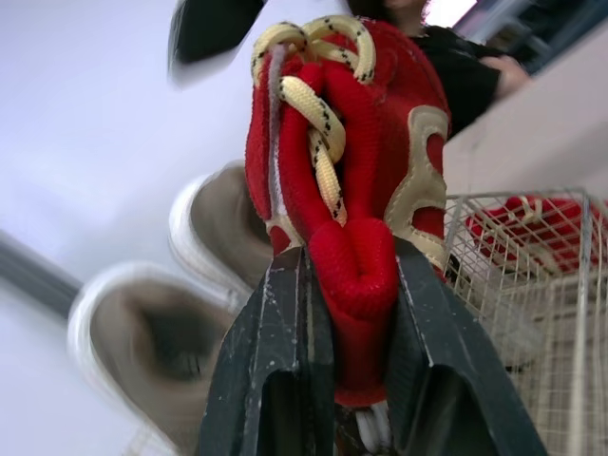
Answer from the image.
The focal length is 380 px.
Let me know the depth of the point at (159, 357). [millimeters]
212 millimeters
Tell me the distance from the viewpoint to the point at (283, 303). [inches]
2.5 inches
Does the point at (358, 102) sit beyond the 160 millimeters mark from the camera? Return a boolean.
false
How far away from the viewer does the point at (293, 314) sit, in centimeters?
6.3 centimeters
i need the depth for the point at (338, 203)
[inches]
3.3 inches
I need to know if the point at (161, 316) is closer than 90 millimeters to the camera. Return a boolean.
false
